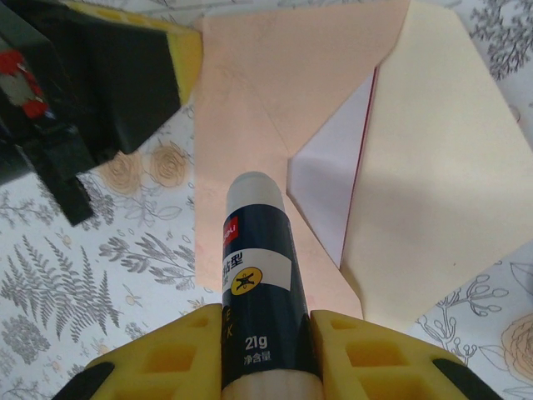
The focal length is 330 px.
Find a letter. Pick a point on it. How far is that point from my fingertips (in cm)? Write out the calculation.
Where the fingertips would meet: pixel (273, 323), depth ≈ 9.3 cm
Letter: pixel (330, 178), depth ≈ 16.6 cm
Forward = object depth − fingertip depth = 16.6 − 9.3 = 7.3 cm
Right of the fingertips ≈ 3.0 cm
Down from the fingertips ≈ -4.6 cm
Total distance = √(forward² + right² + down²) = √(7.3² + 3.0² + (-4.6)²) = 9.1 cm
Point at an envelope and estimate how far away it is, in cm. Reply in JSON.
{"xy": [250, 82], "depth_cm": 17.1}
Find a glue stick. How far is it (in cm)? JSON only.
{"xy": [258, 275], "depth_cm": 9.0}
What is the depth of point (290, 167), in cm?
17.3
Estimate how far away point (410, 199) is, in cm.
15.4
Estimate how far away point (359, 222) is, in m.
0.17
